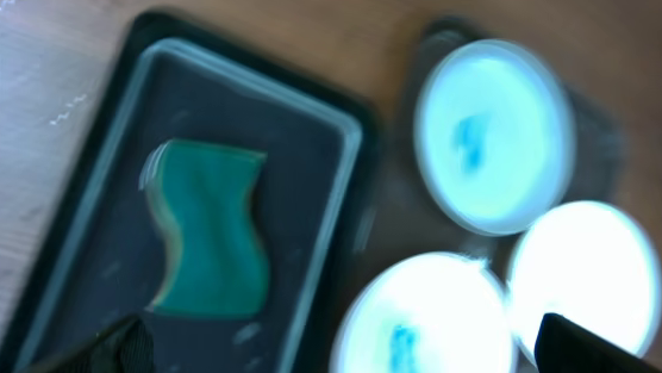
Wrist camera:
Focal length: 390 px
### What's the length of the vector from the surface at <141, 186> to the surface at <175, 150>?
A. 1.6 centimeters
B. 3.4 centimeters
B

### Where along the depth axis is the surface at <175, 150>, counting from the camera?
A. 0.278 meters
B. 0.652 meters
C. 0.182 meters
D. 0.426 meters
A

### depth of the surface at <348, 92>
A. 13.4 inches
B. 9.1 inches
A

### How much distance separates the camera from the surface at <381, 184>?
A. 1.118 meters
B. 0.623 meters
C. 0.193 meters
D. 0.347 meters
D

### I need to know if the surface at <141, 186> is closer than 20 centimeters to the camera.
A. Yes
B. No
B

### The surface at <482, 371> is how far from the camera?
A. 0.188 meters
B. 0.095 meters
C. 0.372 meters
C

